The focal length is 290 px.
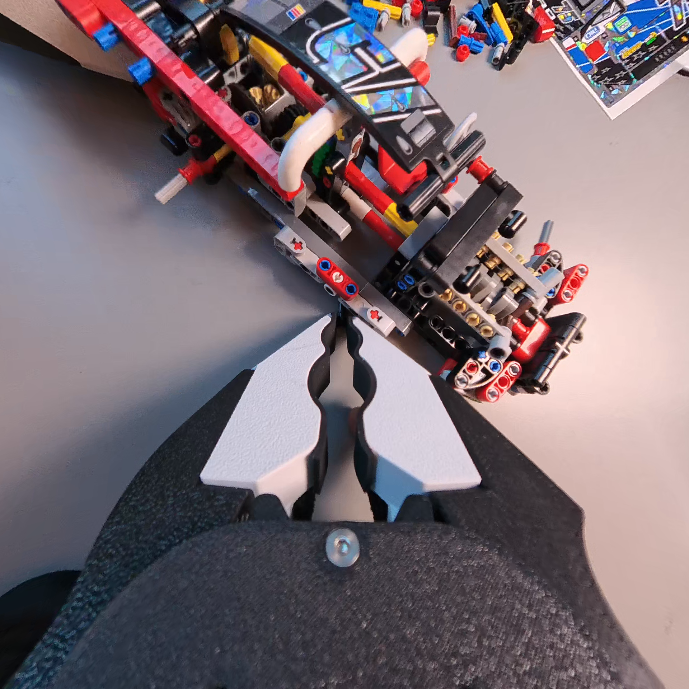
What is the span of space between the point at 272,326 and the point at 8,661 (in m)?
0.164

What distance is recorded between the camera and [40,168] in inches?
5.76

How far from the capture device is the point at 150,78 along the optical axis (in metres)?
0.116

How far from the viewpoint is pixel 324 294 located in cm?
15.6

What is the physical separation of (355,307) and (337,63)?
8.7cm

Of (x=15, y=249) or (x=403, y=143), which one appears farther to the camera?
(x=15, y=249)

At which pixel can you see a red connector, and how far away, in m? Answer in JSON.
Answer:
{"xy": [338, 277], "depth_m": 0.137}

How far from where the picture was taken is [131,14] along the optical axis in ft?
0.344

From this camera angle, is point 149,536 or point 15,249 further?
point 15,249

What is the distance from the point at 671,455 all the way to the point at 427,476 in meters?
0.203

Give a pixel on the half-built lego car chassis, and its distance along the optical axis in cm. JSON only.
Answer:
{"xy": [335, 156], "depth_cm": 11.6}

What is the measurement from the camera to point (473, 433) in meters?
0.075

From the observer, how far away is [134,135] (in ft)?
0.502

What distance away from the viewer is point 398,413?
0.080m

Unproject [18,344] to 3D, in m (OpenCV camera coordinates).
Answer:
(-0.155, 0.000, 0.138)

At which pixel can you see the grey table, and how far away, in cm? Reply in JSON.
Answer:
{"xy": [112, 299], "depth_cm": 14.5}

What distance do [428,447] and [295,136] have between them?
101 millimetres

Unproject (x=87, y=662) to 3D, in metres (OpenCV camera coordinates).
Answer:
(-0.034, 0.042, 0.038)

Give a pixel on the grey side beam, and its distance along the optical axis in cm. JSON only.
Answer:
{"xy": [357, 299], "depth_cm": 14.2}

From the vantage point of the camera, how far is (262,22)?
94 mm

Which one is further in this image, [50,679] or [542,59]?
[542,59]
